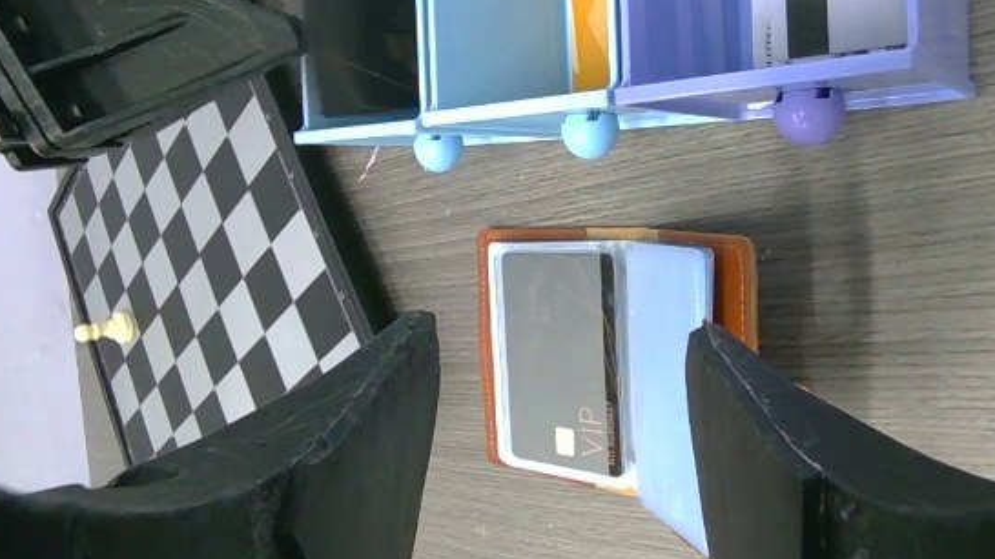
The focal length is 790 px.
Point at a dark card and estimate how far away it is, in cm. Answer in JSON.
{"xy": [558, 283], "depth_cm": 30.7}
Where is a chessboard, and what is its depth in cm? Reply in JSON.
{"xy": [205, 246], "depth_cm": 46.2}
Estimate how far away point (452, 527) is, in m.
0.38
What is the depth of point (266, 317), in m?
0.43
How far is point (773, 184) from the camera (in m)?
0.26
